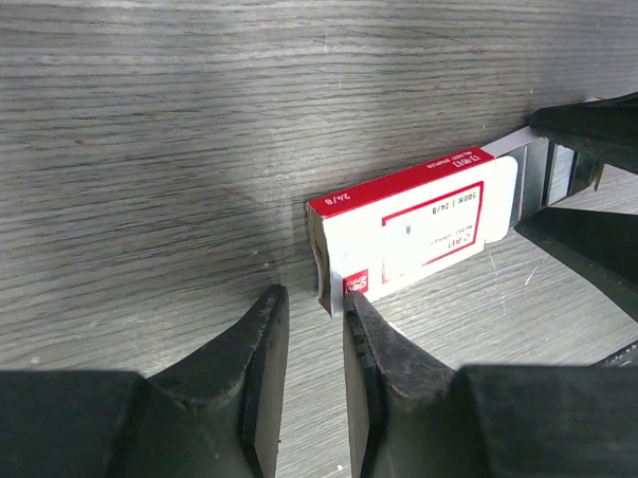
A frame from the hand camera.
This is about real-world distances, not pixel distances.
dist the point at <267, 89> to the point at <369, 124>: 3.6 centimeters
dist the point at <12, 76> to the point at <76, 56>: 1.3 centimeters
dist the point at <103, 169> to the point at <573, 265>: 16.3 centimeters
